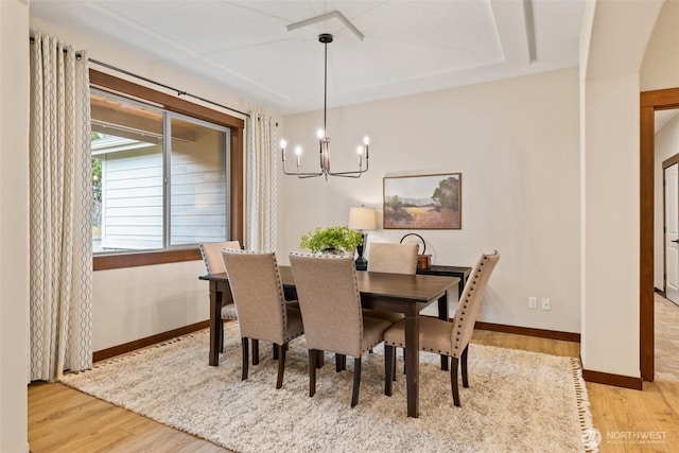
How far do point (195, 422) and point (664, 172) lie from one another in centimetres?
605

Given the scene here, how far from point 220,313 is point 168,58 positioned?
2.41 m

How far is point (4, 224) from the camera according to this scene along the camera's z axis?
186cm

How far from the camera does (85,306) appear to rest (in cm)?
310

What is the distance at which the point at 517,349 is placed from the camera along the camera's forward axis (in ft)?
11.8

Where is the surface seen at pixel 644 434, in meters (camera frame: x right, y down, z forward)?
(1.66, 1.13, 2.15)

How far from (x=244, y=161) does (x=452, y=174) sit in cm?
249

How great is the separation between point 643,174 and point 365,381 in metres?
2.49

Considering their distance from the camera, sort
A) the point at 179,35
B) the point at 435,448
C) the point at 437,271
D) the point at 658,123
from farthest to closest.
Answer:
the point at 658,123
the point at 437,271
the point at 179,35
the point at 435,448

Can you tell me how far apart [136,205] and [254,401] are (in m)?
2.46

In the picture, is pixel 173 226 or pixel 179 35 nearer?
pixel 179 35

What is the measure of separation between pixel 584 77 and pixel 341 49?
196cm

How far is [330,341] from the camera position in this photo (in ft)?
8.29

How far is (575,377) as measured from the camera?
9.62 feet

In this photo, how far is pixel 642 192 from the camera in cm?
286

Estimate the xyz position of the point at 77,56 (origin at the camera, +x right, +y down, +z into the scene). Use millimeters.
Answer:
(-2082, -1352, 3146)

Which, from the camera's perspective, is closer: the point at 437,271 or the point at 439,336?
the point at 439,336

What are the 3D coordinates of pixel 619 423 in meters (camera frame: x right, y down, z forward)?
(1.61, 1.13, 2.27)

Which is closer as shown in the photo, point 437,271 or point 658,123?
point 437,271

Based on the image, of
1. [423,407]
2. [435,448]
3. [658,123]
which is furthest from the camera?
[658,123]

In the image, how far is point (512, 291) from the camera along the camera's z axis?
411cm

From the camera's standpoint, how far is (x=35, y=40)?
9.37 feet

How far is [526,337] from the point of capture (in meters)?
3.98
